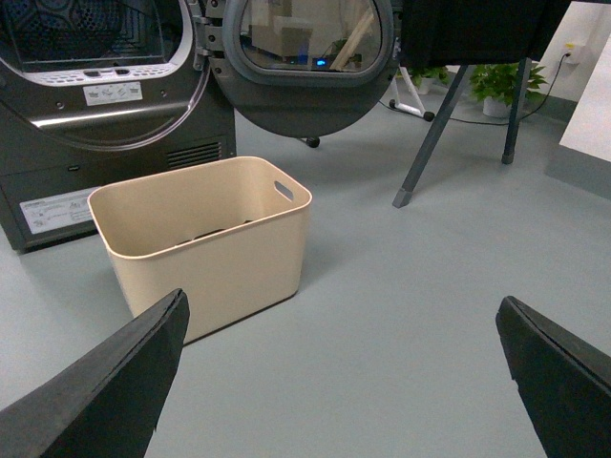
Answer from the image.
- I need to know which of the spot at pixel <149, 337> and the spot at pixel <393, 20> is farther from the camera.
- the spot at pixel <393, 20>
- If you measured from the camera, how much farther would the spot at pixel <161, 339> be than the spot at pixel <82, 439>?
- 0.023 m
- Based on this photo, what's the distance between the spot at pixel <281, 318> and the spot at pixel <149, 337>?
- 0.741 m
